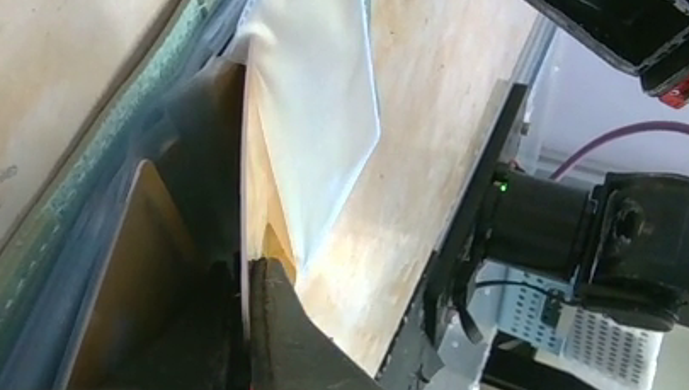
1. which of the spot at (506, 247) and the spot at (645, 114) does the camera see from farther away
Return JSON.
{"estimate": "spot at (645, 114)"}
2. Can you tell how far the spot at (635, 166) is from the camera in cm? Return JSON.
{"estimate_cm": 79.2}
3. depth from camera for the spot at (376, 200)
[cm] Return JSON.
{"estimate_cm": 27.8}
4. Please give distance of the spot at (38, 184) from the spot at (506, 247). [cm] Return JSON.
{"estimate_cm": 41.3}
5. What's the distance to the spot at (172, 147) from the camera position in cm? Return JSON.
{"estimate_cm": 12.4}
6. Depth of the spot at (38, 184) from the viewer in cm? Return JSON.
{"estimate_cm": 9.9}
